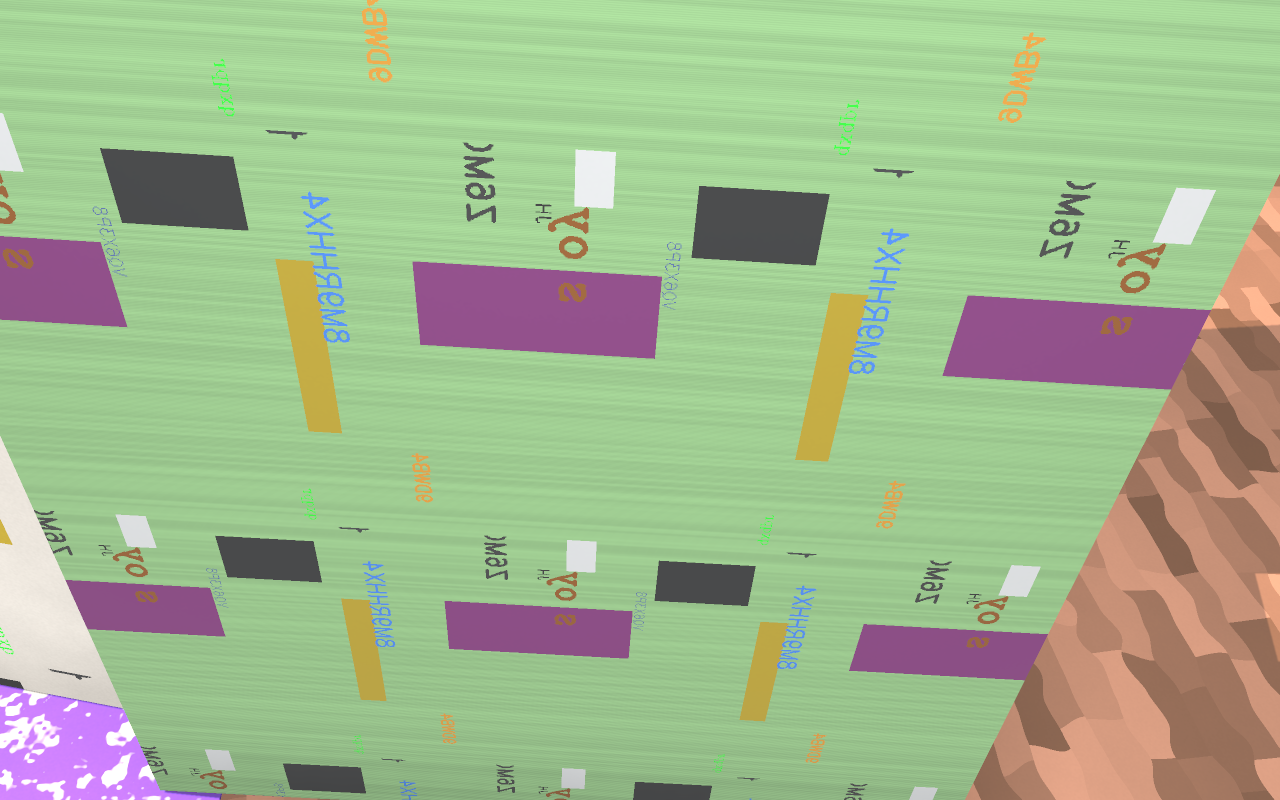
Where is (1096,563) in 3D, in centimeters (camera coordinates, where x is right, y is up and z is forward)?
(14.4, -5.2, 37.1)

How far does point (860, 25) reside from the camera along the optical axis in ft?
0.499

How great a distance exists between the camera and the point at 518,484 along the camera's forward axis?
214 mm

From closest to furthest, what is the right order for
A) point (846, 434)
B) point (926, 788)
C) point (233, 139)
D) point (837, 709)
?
point (233, 139) < point (846, 434) < point (837, 709) < point (926, 788)

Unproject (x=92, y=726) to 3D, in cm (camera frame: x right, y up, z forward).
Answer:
(-14.4, -8.6, 30.9)

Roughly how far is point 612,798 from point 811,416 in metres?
0.139

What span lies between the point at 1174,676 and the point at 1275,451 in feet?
0.382

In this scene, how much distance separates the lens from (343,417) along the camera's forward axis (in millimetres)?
204

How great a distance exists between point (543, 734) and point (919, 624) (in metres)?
0.092

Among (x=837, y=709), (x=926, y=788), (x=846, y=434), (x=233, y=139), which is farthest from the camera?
(x=926, y=788)

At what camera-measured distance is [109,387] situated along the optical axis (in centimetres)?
20.0

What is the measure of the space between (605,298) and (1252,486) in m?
0.306

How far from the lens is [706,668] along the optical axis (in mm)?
253

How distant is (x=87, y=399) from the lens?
202mm

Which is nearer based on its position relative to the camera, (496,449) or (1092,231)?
(1092,231)

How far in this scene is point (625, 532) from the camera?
0.732 feet

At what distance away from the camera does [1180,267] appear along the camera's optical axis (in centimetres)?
17.7

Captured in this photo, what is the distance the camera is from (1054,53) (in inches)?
6.07

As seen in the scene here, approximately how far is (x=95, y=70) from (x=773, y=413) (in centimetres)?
11.5

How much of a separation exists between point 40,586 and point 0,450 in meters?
0.048

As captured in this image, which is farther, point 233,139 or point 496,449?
point 496,449

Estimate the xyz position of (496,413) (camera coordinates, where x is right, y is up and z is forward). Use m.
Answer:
(-0.025, -0.002, 0.202)
